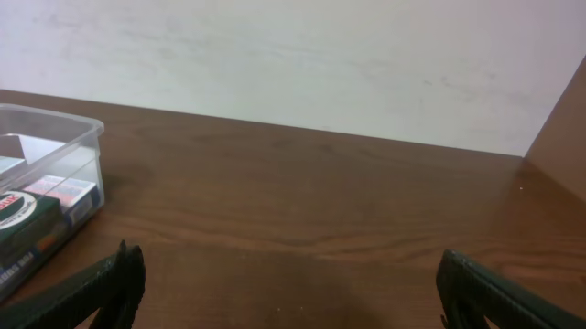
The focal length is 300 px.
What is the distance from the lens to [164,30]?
1.736 ft

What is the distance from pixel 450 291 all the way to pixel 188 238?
29.3 centimetres

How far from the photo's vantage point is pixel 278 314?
0.865 ft

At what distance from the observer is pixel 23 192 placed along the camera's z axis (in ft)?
0.885

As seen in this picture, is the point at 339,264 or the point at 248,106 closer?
the point at 339,264

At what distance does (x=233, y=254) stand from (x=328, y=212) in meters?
0.143

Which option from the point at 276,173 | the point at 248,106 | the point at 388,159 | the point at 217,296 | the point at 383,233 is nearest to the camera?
the point at 217,296

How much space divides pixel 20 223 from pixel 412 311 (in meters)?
0.355

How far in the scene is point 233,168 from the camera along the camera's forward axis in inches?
18.04

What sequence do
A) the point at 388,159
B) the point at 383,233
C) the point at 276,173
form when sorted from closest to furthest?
1. the point at 383,233
2. the point at 276,173
3. the point at 388,159

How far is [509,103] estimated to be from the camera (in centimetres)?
59.5

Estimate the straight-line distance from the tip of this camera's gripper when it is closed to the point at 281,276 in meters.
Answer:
0.221

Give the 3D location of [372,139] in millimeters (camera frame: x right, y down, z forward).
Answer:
(175, -51, 634)

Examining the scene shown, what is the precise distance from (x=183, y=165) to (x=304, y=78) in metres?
0.281

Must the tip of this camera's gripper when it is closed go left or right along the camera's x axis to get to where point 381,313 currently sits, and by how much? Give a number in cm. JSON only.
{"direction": "right", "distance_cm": 8.6}

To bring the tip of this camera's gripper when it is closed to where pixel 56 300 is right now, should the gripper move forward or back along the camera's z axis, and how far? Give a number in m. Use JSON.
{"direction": "back", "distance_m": 0.029}

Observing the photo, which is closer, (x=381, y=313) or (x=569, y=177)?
(x=381, y=313)

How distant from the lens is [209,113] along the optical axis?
0.610 m

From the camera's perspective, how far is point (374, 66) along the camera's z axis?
0.559m

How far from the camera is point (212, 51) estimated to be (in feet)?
1.794

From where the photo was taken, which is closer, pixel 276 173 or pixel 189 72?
pixel 276 173

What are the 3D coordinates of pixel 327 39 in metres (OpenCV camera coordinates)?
(0.067, -0.224, 0.535)

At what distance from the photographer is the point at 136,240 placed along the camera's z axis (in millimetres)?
312

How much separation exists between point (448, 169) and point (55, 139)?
2.018 feet

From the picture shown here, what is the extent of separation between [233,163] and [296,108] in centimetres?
19.8

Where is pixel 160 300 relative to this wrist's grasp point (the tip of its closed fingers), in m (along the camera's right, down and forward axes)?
(-0.114, 0.086, 0.164)

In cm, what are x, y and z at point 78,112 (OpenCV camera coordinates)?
(-39.1, -9.3, 54.3)
